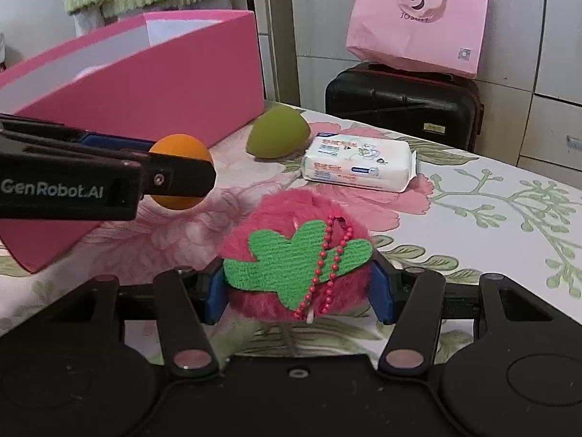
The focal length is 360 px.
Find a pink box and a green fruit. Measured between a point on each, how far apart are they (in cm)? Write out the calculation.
Pink box: at (151, 77), depth ≈ 25.1 cm
Green fruit: at (279, 133), depth ≈ 29.1 cm
Gap across the image ≈ 10.5 cm
Depth gap = 29.1 − 25.1 = 4.0 cm
Straight-line distance = √(gap across the image² + depth gap²) = √(10.5² + 4.0²) = 11.2 cm
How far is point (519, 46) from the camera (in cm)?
72.6
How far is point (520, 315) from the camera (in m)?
0.071
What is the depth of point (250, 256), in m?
0.122
